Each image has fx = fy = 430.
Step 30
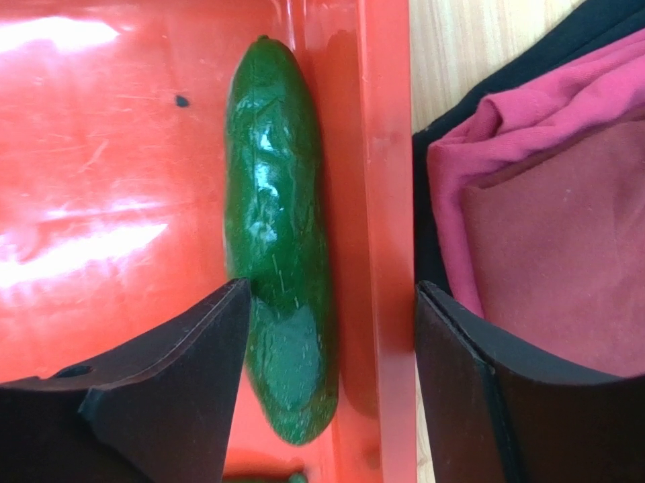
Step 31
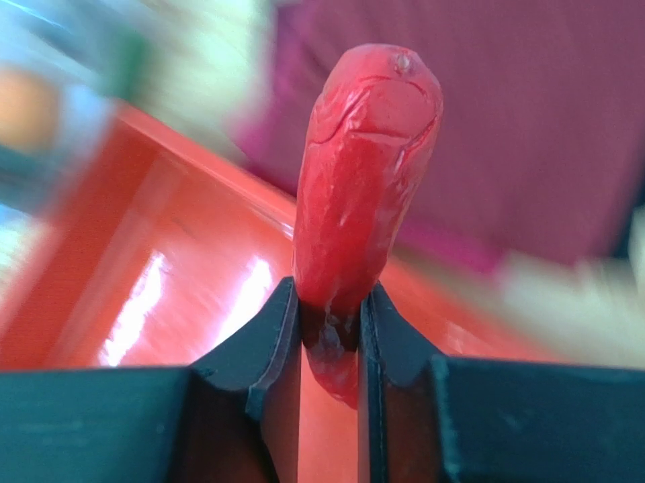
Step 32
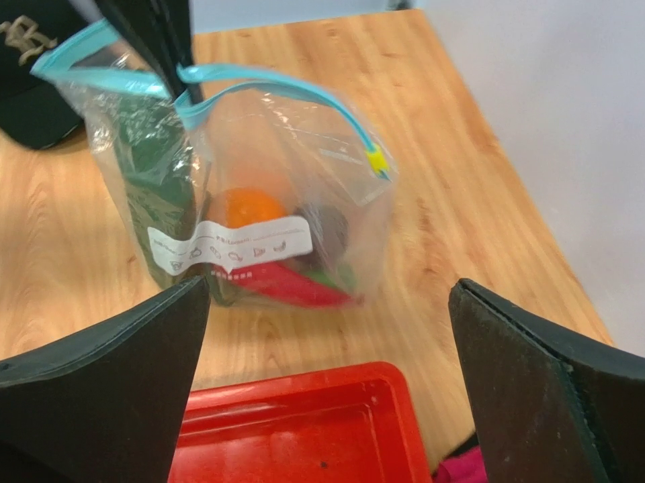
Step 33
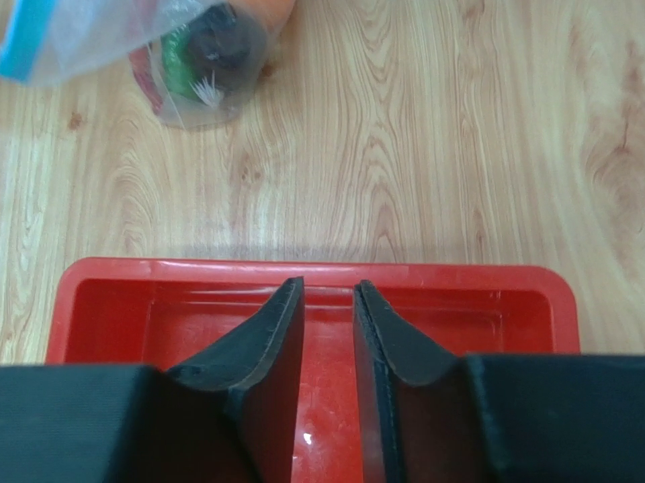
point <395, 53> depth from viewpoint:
35.0 centimeters
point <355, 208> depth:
32.8 centimeters
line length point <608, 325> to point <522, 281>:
11.2 centimeters
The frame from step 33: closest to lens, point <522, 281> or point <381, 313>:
Point <381, 313>
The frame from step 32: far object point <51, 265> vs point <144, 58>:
Point <51, 265>
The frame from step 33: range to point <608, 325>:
28.4 centimeters
